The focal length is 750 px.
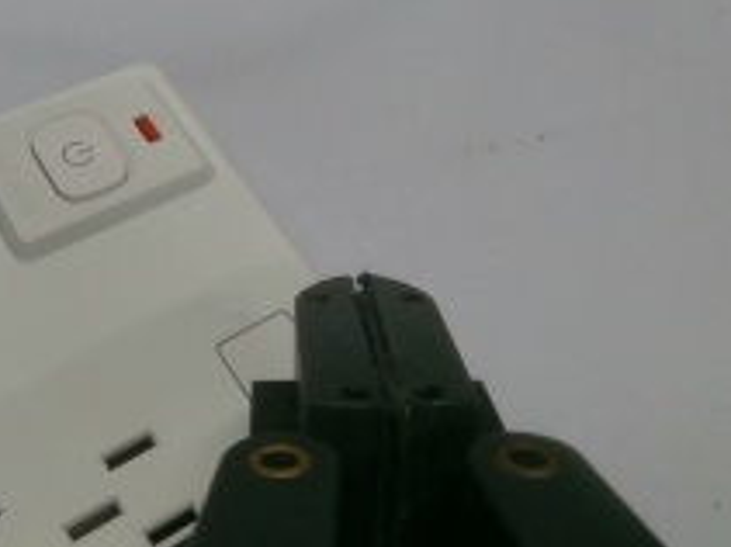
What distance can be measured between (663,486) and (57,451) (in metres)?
0.114

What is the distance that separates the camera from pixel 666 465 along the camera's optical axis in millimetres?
154

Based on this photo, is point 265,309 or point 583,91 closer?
point 265,309

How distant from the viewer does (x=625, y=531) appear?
0.212ft

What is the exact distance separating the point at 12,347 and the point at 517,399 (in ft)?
0.317

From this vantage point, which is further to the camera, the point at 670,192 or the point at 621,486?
the point at 670,192

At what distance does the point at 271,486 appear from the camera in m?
0.068

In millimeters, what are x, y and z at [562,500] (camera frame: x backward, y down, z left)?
(-68, 20, -17)

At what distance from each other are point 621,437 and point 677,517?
0.017 m

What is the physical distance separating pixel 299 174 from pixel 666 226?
0.089 metres

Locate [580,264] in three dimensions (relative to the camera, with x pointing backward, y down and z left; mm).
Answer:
(-176, -2, -48)

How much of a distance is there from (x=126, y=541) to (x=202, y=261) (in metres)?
0.048

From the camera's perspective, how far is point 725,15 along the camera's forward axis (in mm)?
238

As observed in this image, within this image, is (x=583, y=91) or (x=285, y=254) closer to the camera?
(x=285, y=254)

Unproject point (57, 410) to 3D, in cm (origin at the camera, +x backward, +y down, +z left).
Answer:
(-10.7, 2.0, 4.6)

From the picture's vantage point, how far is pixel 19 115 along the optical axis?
5.28 inches

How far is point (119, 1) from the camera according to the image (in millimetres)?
190

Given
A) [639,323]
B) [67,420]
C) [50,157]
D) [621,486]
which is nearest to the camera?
[67,420]

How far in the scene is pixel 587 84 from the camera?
0.209 meters

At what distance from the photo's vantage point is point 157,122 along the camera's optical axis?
0.137 m

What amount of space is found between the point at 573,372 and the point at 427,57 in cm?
9.2

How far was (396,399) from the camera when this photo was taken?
0.264ft

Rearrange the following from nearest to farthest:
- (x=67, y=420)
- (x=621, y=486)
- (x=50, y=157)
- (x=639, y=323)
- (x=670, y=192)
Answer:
(x=67, y=420) → (x=50, y=157) → (x=621, y=486) → (x=639, y=323) → (x=670, y=192)
